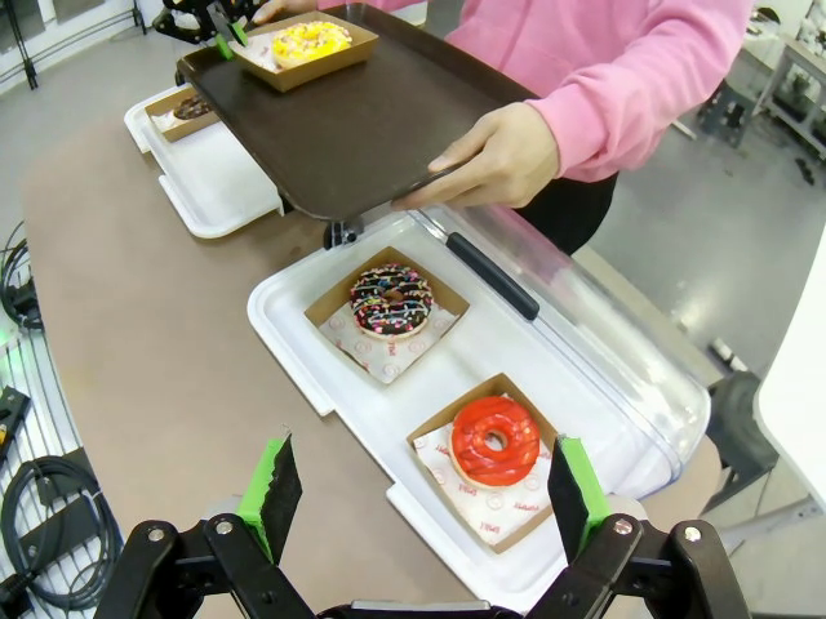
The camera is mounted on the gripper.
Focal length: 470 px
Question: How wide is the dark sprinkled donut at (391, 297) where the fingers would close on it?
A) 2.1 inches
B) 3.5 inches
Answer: B

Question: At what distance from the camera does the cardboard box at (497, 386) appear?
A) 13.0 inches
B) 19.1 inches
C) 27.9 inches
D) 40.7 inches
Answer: B

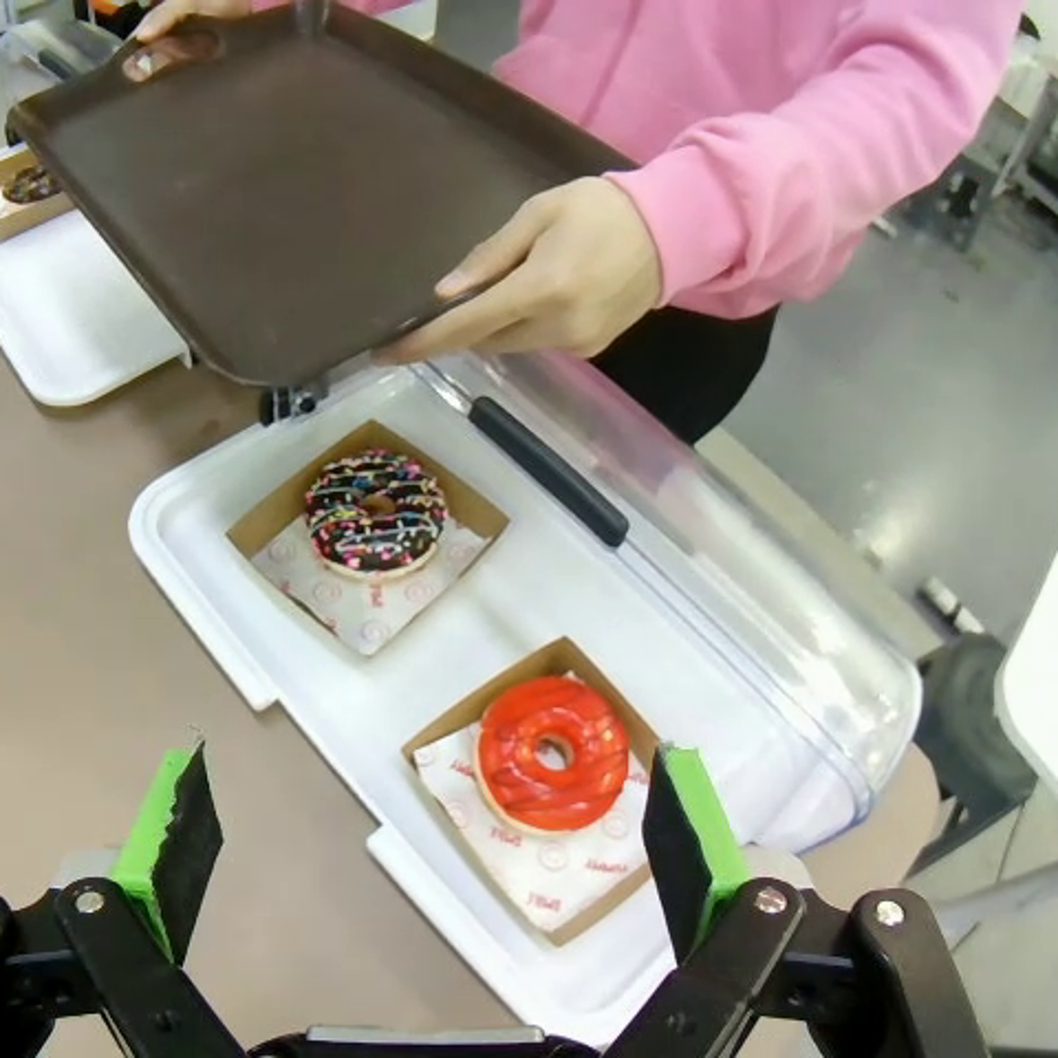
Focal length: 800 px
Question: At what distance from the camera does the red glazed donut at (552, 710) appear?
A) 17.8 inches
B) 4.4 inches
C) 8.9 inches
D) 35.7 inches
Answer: A

